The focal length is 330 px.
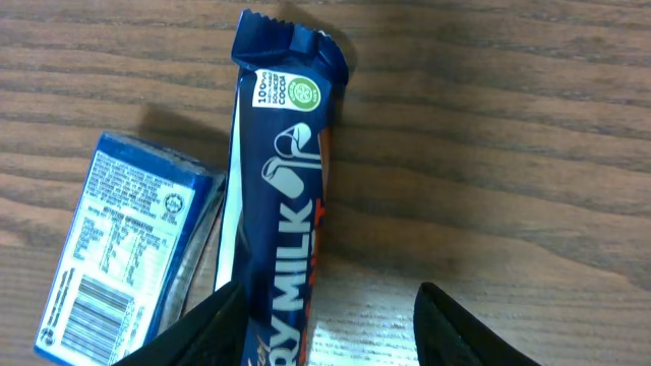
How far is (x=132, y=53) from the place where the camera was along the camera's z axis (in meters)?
0.12

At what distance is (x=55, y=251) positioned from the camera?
0.13m

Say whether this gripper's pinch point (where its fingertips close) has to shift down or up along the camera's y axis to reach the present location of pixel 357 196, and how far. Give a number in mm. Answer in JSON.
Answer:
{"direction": "up", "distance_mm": 29}

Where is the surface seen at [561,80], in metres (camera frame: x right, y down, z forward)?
(0.076, -0.034, 0.107)

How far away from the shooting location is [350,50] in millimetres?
114

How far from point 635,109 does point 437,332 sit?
0.322 feet

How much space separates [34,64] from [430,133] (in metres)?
0.15

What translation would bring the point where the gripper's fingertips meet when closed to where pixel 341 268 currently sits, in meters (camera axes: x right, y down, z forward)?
(0.006, -0.004, 0.022)

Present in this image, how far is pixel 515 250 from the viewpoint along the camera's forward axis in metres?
0.11

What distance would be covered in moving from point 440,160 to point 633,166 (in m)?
0.06

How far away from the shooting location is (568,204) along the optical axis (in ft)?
0.35

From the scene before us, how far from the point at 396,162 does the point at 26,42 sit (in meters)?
0.15

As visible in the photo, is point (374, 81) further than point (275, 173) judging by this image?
Yes

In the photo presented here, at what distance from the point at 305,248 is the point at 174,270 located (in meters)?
0.04

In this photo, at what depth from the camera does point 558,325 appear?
4.29 inches

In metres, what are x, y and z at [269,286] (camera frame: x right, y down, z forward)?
(-0.016, 0.028, 0.091)

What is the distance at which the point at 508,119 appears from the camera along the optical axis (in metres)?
0.11

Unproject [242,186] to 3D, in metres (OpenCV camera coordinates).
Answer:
(-0.024, 0.001, 0.093)

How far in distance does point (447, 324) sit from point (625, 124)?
0.09 meters

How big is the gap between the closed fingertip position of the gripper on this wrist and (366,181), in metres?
0.04

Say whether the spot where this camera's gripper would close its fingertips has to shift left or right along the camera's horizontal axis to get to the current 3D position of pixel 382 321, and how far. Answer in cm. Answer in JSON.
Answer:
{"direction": "right", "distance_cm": 2.0}

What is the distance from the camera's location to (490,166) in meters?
0.11

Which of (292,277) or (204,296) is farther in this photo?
(204,296)

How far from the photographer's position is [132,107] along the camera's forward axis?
0.407 feet

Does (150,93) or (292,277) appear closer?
(292,277)
